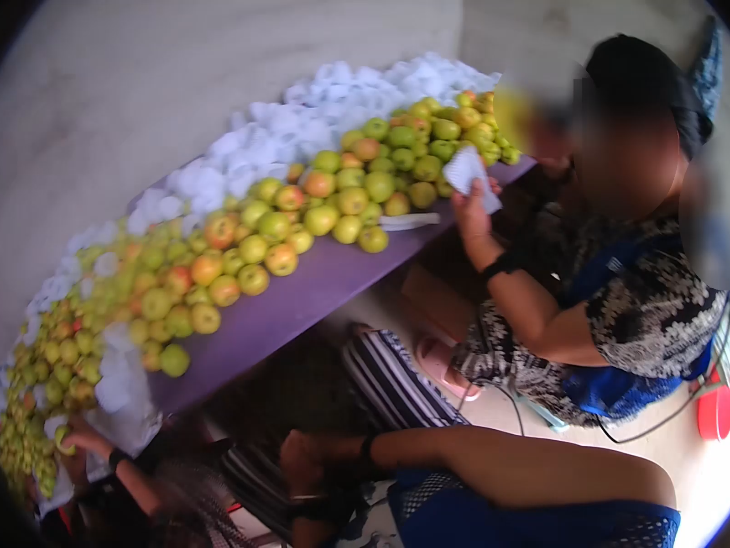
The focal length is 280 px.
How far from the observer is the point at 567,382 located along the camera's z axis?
395mm

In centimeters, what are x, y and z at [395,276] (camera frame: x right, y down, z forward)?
(9.6, 0.9, 87.9)

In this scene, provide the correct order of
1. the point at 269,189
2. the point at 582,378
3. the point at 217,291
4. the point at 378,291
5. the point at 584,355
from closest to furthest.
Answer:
the point at 584,355 → the point at 582,378 → the point at 217,291 → the point at 269,189 → the point at 378,291

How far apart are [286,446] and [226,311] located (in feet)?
0.996

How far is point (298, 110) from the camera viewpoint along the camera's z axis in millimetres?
707

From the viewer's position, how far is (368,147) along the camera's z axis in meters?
0.602

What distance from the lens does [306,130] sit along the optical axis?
2.184 ft

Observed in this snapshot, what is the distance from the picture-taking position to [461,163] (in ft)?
1.312

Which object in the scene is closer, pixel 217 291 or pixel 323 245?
pixel 217 291

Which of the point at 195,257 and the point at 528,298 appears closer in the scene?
the point at 528,298

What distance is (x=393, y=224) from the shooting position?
2.030ft

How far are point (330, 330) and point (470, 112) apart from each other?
805 mm

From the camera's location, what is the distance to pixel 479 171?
40.8cm

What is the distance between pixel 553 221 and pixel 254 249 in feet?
2.428

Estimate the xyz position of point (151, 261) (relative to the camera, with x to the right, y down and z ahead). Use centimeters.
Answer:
(-56.4, -3.2, 58.0)

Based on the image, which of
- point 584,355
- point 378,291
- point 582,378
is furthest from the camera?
point 378,291

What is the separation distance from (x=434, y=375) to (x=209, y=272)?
68.9 cm

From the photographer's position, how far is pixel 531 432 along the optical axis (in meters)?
0.746

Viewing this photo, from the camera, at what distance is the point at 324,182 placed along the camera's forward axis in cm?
59.1

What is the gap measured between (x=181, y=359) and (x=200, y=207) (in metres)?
0.398

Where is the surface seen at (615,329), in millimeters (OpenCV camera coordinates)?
(328, 74, 252)

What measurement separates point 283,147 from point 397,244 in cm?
40.7

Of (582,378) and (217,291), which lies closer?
(582,378)
